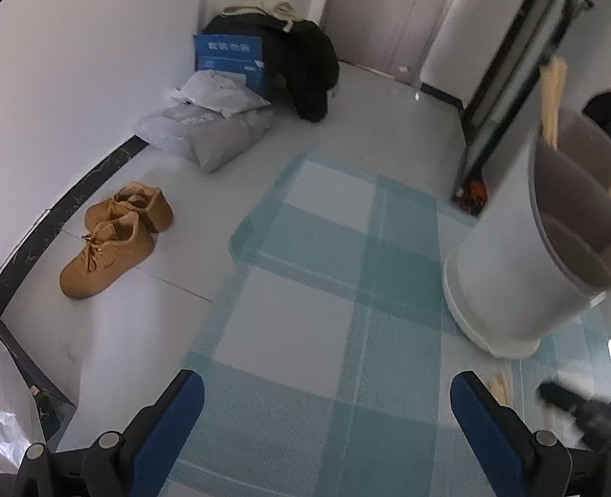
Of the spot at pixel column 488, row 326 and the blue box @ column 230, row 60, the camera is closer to the spot at pixel column 488, row 326.
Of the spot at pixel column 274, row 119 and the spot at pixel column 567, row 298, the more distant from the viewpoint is the spot at pixel column 274, row 119.
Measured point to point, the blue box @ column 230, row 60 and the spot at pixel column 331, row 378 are 1.184 m apart.
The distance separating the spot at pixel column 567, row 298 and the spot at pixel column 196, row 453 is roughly 0.232 m.
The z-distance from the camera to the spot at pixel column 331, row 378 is 0.169 m.
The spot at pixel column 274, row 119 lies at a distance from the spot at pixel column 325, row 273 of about 1.158 m.
